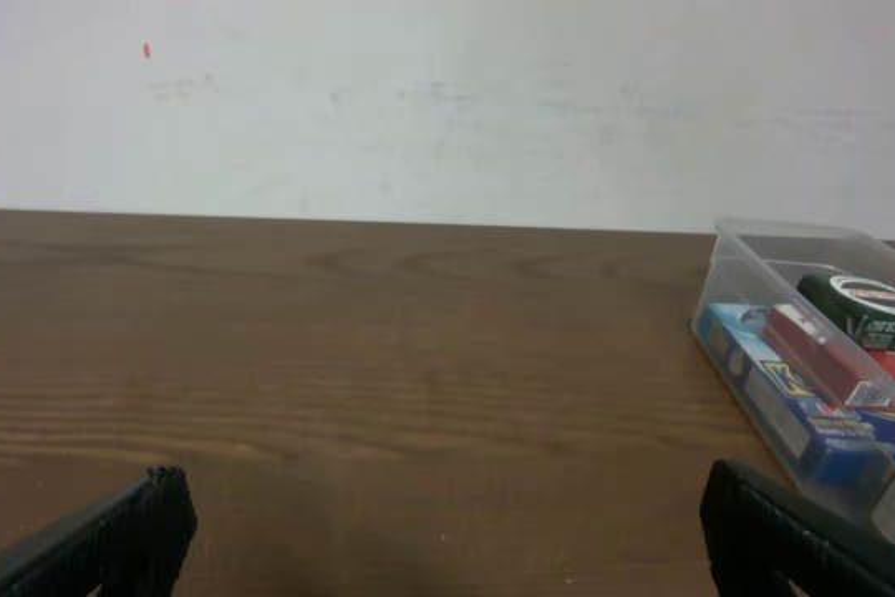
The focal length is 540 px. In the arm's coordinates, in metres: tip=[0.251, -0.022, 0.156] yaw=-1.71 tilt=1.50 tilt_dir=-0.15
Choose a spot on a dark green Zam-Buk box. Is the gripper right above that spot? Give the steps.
Dark green Zam-Buk box: pixel (885, 320)
Where the gripper would land: below the picture
Offset right in the picture ≈ 0.292 m
Offset up in the picture ≈ 0.217 m
Picture right, in the arm's axes = (cos(yaw), sin(yaw)) = (cos(-1.71), sin(-1.71)) = (-0.139, -0.990)
Picture up, in the arm's axes = (-sin(yaw), cos(yaw)) = (0.990, -0.139)
Move = offset right × picture right + offset up × picture up = 0.292 × (-0.139, -0.990) + 0.217 × (0.990, -0.139) = (0.174, -0.319) m
Goal = tip + move = (0.251, -0.022) + (0.174, -0.319) = (0.425, -0.341) m
Length of the move = √(0.174² + (-0.319)²) = 0.363 m
Lined up (within 0.02 m)? 0.363 ≥ 0.02, so no
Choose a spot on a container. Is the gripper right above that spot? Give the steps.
Container: pixel (870, 461)
Where the gripper would land: below the picture
Offset right in the picture ≈ 0.261 m
Offset up in the picture ≈ 0.149 m
Picture right, in the arm's axes = (cos(yaw), sin(yaw)) = (cos(-1.71), sin(-1.71)) = (-0.139, -0.990)
Picture up, in the arm's axes = (-sin(yaw), cos(yaw)) = (0.990, -0.139)
Move = offset right × picture right + offset up × picture up = 0.261 × (-0.139, -0.990) + 0.149 × (0.990, -0.139) = (0.111, -0.279) m
Goal = tip + move = (0.251, -0.022) + (0.111, -0.279) = (0.362, -0.301) m
Length of the move = √(0.111² + (-0.279)²) = 0.300 m
Lined up (within 0.02 m)? 0.300 ≥ 0.02, so no
